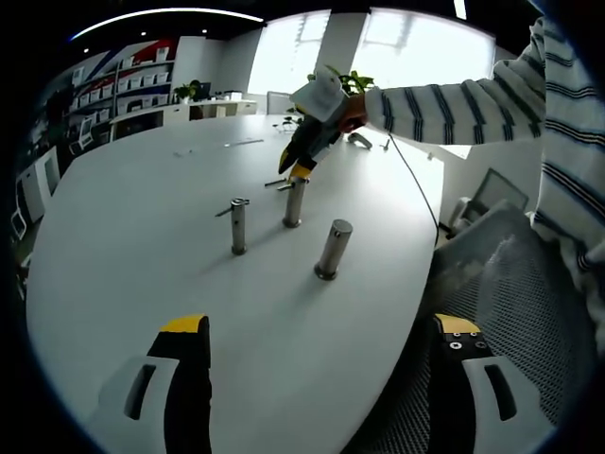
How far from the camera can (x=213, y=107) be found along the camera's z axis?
2805mm

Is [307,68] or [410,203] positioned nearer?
[410,203]

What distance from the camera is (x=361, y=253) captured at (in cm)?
25.9

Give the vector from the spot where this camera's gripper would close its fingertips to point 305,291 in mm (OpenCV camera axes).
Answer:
(-14, 1, 78)

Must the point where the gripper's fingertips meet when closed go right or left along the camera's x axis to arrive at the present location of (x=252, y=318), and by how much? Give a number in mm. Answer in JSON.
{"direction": "left", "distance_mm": 59}

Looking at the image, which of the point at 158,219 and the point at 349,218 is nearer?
the point at 158,219

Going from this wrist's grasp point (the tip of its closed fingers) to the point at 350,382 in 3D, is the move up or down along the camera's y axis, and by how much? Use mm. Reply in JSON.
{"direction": "down", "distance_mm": 64}

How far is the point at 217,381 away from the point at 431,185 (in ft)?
2.60

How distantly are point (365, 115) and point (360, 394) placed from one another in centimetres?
35.3

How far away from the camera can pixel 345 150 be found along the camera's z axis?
2.305 feet

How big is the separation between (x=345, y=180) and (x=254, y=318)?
37.2cm

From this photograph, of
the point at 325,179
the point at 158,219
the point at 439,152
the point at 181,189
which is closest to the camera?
the point at 158,219

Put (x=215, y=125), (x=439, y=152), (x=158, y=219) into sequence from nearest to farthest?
(x=158, y=219) < (x=215, y=125) < (x=439, y=152)

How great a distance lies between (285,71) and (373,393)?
401.3cm

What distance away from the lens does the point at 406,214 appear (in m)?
0.39

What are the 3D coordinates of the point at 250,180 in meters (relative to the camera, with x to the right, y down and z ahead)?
(-0.123, -0.097, 0.355)

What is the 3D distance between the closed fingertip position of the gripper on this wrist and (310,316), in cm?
6.1

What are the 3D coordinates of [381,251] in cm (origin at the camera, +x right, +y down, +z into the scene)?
(9.2, 2.7, 27.2)

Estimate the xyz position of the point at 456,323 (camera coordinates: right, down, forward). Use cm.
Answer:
(7.6, 5.0, 8.2)

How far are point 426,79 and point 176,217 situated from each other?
2.76 m

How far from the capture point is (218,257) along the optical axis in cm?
19.9

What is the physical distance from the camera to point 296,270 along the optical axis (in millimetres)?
212

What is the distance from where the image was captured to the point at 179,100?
2.07 meters

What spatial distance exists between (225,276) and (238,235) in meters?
0.04

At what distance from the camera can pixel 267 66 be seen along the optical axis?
2.84m

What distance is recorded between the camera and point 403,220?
14.18 inches

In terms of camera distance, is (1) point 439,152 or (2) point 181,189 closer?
(2) point 181,189
